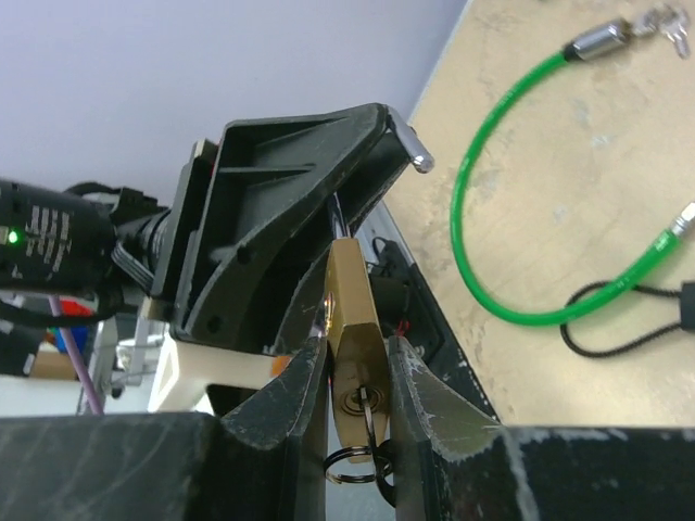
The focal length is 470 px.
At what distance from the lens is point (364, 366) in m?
0.127

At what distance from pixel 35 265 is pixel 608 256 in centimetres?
38.7

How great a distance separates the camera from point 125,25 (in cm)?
61.6

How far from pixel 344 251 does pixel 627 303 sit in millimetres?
294

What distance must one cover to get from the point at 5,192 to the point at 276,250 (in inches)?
5.28

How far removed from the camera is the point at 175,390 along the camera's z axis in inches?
8.47

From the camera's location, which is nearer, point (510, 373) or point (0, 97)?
point (510, 373)

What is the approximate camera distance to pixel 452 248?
54.8 cm

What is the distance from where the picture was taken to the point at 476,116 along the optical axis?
1.850 ft

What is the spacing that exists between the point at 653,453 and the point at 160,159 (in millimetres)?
787

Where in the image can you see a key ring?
(355, 465)

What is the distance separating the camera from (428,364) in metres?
0.555

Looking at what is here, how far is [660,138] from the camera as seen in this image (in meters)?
0.346

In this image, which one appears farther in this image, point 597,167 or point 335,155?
point 597,167

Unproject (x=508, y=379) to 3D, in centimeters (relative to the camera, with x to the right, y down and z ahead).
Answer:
(15.5, 11.4, 44.3)

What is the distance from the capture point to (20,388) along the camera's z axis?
2790mm

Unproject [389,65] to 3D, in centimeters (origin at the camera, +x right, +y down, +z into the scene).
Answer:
(6.4, -29.7, 71.8)

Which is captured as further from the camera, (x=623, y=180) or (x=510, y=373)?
(x=510, y=373)
